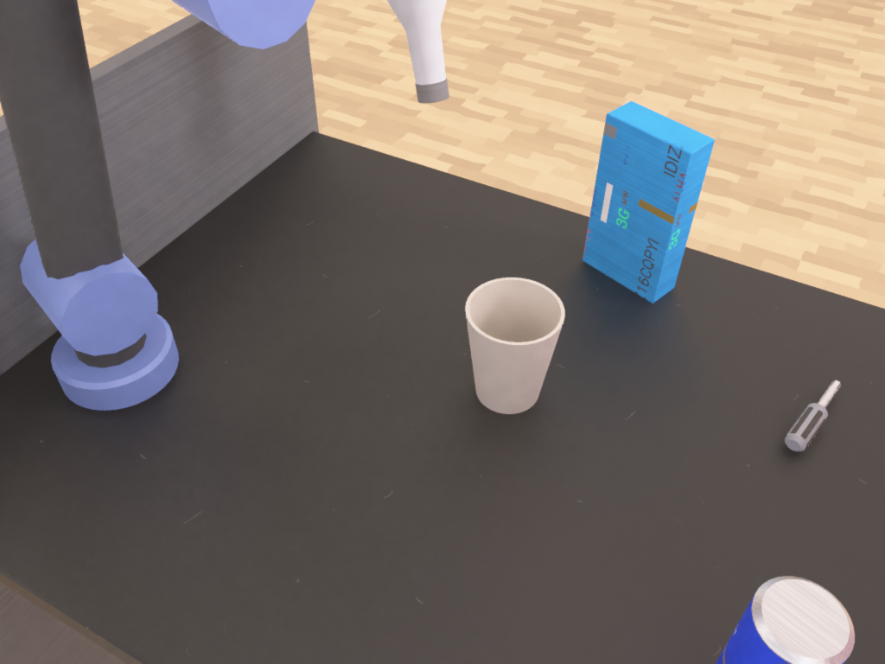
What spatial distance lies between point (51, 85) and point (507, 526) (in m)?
0.449

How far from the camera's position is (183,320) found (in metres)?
0.789

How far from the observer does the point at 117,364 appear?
2.288 feet

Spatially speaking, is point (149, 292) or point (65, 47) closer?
point (65, 47)

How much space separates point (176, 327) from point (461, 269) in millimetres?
291

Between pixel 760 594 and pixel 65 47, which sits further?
pixel 65 47

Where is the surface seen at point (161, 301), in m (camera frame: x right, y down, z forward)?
(-0.281, -0.031, 0.809)

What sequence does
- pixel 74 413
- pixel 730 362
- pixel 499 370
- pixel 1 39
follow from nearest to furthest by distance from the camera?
pixel 1 39 < pixel 499 370 < pixel 74 413 < pixel 730 362

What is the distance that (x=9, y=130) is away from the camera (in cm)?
56.2

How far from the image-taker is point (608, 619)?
57.3 cm

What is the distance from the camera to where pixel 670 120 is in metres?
0.730

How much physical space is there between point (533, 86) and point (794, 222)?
103.9 cm

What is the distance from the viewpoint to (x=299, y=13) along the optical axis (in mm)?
521

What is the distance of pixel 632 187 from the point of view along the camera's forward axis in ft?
2.486

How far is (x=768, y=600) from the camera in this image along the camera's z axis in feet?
1.446

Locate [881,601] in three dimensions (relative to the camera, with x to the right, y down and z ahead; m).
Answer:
(0.317, 0.194, 0.585)

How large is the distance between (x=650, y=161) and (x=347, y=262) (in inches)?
12.75
